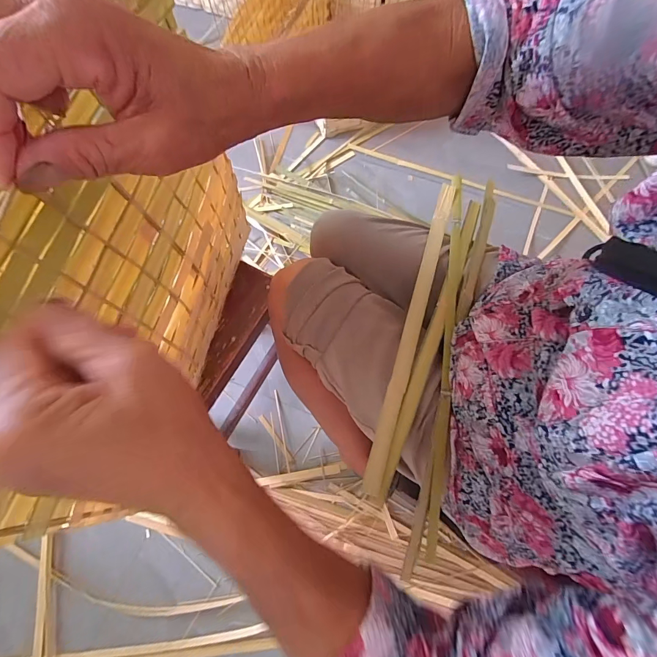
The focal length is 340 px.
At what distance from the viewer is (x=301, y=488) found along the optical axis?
2.573 feet

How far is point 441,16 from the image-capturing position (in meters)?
0.228

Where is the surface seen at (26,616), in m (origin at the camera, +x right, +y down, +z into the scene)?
(-0.647, 0.617, 0.734)

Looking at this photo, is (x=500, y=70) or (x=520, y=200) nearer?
(x=500, y=70)

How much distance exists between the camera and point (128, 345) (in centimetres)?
16.6

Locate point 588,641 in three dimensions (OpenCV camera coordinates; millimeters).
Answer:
(121, 146, 159)

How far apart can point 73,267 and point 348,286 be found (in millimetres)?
269

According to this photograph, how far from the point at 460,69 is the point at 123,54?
0.221m

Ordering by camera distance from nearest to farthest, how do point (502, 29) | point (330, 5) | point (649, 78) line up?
point (649, 78) → point (502, 29) → point (330, 5)

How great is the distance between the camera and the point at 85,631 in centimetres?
68.5

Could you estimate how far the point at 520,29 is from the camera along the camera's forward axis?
22.9cm

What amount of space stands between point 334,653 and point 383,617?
0.104 ft

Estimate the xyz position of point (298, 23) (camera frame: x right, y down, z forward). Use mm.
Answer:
(-94, -942, 1058)

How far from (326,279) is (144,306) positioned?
7.78 inches

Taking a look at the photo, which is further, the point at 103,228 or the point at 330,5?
the point at 330,5

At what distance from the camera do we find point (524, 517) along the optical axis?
0.303 m

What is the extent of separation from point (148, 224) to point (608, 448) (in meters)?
0.372

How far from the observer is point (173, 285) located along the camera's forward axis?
327 millimetres

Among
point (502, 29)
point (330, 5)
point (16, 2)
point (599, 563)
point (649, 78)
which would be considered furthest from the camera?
point (330, 5)

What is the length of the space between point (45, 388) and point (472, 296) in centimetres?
41.1

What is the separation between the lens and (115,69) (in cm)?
14.3

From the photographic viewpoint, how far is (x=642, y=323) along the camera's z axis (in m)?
0.215

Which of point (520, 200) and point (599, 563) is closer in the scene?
point (599, 563)
